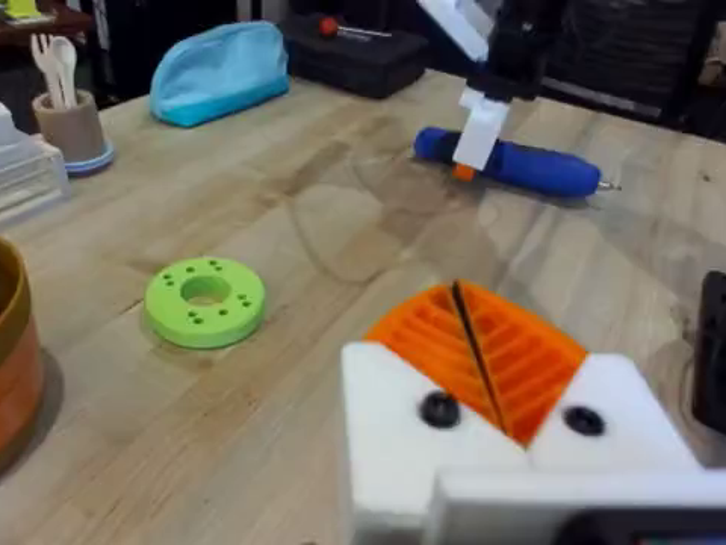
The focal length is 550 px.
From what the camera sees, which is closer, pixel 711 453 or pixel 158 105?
pixel 711 453

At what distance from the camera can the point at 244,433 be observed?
33.2cm

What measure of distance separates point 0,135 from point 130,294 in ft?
0.682

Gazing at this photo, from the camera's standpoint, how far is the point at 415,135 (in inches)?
28.76

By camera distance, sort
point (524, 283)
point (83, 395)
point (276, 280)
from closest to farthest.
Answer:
point (83, 395) < point (276, 280) < point (524, 283)

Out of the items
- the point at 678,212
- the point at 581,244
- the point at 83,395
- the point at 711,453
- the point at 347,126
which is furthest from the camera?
the point at 347,126

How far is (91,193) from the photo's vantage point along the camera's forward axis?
0.527 m

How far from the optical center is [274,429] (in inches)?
13.31

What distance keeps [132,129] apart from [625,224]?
0.571 metres

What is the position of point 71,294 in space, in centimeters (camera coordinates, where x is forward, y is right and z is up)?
(40.9, -22.5, -1.7)

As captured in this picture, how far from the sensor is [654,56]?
158.8cm

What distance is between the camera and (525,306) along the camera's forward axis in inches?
18.44

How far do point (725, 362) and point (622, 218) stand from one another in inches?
8.61

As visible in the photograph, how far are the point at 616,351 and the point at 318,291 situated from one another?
0.235m

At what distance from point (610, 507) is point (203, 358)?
327mm

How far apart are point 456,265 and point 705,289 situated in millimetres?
216

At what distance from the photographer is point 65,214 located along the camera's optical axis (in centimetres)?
49.3

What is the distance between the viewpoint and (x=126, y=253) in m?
0.459

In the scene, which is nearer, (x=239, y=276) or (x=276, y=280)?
(x=239, y=276)

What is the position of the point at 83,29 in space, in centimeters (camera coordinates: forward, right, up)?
(135.9, -71.4, 62.2)

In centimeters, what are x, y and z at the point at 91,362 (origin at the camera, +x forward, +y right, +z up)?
(35.9, -18.4, -6.1)

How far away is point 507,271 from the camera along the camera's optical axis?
508 millimetres

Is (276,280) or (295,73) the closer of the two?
(276,280)
